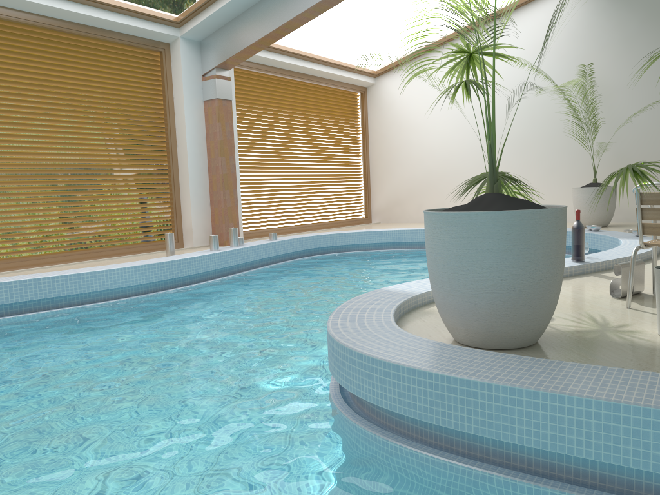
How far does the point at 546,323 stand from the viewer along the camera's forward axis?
8.58 feet

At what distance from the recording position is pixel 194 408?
2.76 m

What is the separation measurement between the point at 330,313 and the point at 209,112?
16.1ft

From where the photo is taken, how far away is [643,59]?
946 cm

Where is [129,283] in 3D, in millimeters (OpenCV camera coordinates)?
(-2069, 370, 5910)

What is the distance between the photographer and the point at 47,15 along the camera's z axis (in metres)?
6.87

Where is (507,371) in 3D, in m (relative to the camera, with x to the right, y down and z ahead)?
(0.65, 0.45, 2.08)

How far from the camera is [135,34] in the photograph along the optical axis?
7.84 m

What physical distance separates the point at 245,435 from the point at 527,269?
55.0 inches

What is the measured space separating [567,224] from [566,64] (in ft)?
9.40

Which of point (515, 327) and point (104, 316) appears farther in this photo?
point (104, 316)

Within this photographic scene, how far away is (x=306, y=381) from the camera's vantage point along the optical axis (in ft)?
10.2

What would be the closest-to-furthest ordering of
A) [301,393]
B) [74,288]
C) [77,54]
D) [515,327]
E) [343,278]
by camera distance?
[515,327] → [301,393] → [74,288] → [343,278] → [77,54]

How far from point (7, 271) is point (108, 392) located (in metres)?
4.39

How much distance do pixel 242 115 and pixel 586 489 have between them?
896 centimetres

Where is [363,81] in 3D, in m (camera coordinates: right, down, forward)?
(0.71, -3.53, 12.17)

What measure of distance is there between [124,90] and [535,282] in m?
7.12

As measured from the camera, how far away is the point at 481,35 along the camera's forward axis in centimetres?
255

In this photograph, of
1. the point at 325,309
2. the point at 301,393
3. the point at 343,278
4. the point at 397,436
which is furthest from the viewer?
the point at 343,278

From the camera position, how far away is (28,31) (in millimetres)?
6944

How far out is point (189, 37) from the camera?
8293 millimetres

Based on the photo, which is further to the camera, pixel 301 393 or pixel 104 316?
pixel 104 316

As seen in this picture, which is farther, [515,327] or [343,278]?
[343,278]
